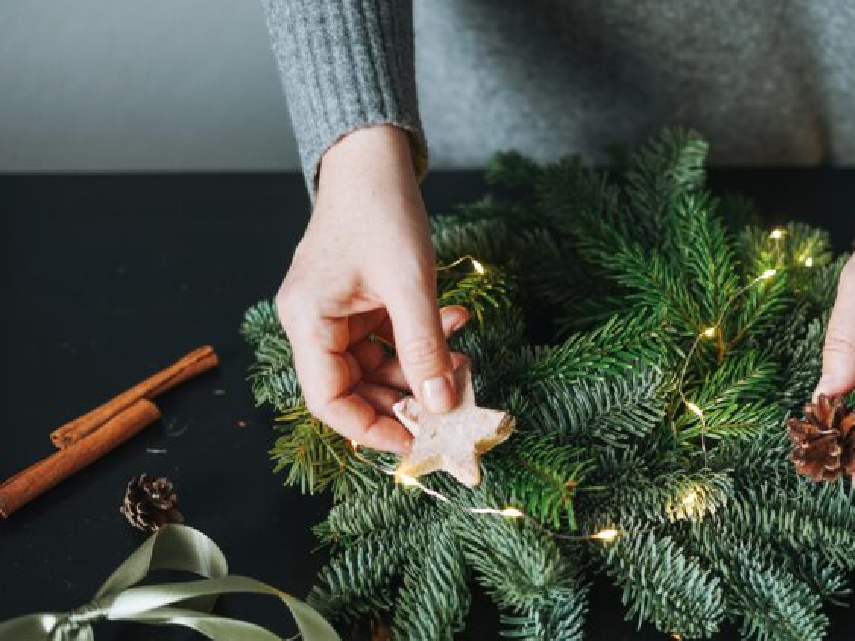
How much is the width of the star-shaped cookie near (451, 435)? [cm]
That'd be about 5.5 centimetres.

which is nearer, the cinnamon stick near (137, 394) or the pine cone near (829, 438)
The pine cone is nearer the lens.

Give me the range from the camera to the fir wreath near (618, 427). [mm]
I'd say 745 millimetres.

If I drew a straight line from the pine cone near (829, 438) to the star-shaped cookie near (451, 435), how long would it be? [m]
I get 0.171 metres.

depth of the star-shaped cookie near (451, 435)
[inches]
Estimated at 28.0 inches.

